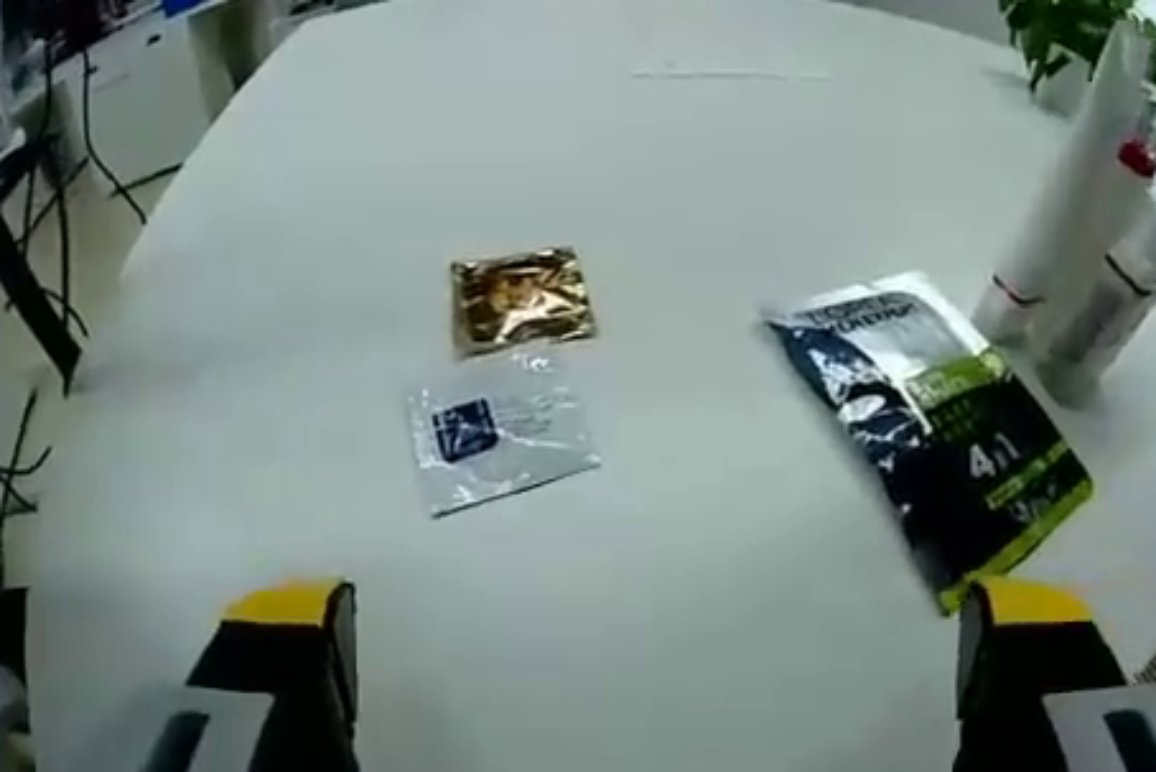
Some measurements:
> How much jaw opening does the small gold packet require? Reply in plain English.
Roughly 2.5 inches.
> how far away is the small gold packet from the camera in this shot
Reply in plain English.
Its depth is about 9.8 inches.
